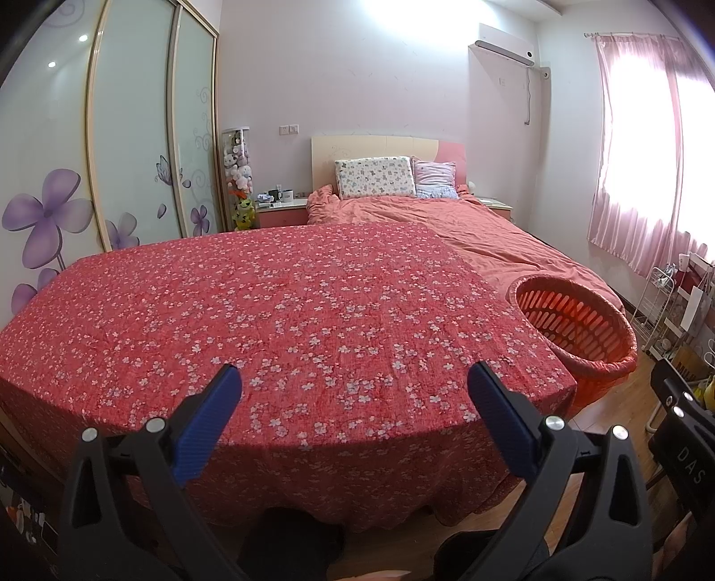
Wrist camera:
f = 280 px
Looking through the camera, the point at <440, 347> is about 11.3 inches away.
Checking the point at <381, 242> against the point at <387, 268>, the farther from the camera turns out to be the point at <381, 242>.
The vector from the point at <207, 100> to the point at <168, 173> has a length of 36.4 inches.
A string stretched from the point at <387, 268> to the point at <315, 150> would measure 80.9 inches.
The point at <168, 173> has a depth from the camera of 50.6 inches.
